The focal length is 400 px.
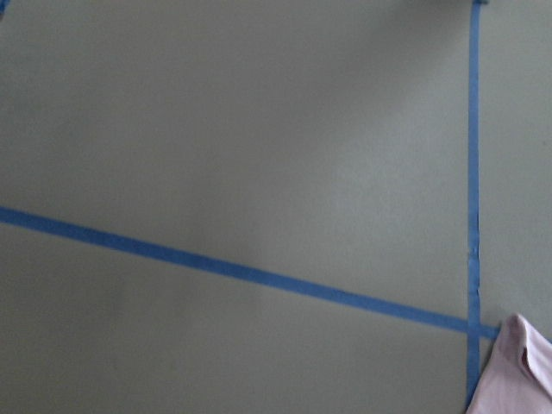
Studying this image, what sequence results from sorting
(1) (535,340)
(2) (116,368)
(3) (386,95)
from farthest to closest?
(3) (386,95) → (1) (535,340) → (2) (116,368)

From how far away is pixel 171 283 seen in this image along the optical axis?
0.252 metres

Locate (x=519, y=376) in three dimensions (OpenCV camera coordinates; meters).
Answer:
(0.168, 0.115, 0.276)

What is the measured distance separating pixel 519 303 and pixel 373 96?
192 mm

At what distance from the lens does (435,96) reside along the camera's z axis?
33.9 cm

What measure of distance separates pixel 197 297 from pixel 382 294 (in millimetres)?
125

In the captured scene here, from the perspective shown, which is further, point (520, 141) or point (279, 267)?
point (520, 141)

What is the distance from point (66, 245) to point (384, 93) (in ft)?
0.854

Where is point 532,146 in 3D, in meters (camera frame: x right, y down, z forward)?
(0.220, -0.054, 0.343)

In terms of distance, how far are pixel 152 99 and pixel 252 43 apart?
0.308 ft

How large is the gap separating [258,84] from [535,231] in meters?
0.246

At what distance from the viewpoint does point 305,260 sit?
10.70 inches

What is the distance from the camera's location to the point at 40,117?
0.269 m

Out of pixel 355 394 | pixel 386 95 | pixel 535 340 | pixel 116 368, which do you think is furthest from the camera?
pixel 386 95

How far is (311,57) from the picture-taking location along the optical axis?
327mm

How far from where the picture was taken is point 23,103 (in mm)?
270

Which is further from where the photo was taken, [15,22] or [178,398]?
[15,22]

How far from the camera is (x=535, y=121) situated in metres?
0.352

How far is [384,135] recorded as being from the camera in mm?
316

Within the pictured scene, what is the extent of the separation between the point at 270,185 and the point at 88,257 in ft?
0.417

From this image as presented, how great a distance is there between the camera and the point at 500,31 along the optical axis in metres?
0.377

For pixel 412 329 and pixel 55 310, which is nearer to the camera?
pixel 55 310

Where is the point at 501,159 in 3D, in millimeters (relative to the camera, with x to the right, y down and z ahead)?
(186, -41, 332)
